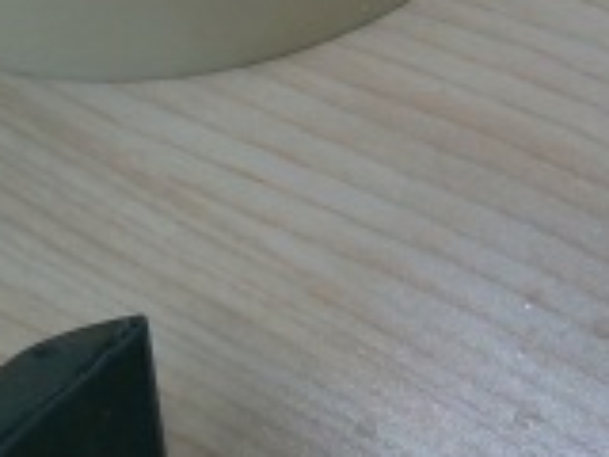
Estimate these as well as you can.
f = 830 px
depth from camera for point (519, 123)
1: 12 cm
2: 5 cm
1

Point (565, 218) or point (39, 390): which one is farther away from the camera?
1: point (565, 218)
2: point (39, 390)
1

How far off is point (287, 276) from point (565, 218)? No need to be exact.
4 cm

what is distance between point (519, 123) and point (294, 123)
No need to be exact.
3 cm

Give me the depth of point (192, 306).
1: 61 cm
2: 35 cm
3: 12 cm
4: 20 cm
3

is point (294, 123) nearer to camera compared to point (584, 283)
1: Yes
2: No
2

